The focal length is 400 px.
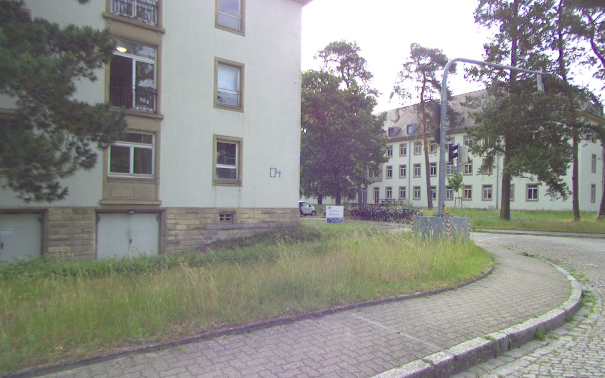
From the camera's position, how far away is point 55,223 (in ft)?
47.7

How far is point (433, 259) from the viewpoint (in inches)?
305

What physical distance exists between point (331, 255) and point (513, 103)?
20609 mm

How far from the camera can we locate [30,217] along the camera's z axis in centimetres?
1446

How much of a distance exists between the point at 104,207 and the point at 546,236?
19139 mm

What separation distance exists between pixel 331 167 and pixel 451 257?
26936mm

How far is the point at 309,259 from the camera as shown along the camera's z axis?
23.0 ft

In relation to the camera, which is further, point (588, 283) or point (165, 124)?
point (165, 124)

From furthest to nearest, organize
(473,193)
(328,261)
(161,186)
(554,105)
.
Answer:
(473,193) → (554,105) → (161,186) → (328,261)

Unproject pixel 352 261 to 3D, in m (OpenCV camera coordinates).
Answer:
(0.89, 1.23, 6.95)

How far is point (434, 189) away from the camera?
61.0m

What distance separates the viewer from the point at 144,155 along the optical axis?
19.3 metres

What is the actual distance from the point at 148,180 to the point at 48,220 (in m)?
3.73

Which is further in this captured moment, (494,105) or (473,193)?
(473,193)

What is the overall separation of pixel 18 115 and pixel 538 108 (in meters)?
29.0

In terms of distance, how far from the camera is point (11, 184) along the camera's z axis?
9812 mm

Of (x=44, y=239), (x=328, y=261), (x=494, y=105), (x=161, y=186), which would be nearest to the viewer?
(x=328, y=261)

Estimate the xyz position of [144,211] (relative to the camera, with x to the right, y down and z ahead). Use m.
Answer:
(-6.66, 0.93, 16.81)

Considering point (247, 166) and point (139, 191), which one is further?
point (247, 166)

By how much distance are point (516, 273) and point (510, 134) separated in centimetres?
1866

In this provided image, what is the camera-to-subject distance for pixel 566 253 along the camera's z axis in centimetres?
1272

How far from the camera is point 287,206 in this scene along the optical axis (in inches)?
810

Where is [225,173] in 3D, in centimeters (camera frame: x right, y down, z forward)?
(-424, -81, 2192)
